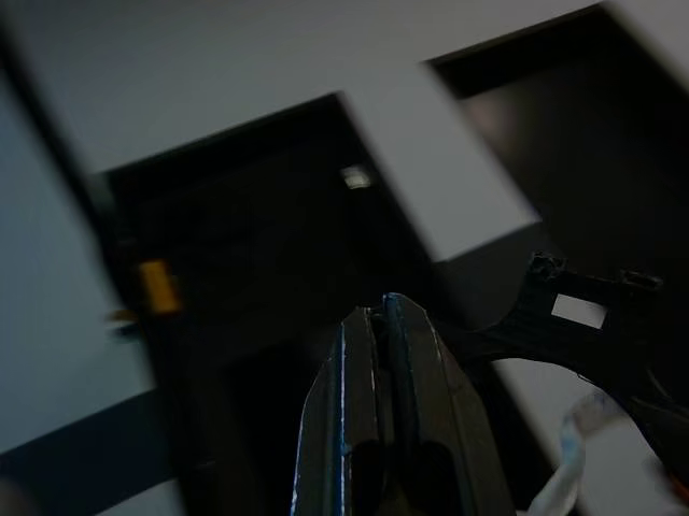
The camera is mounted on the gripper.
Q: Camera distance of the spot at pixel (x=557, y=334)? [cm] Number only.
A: 14.5
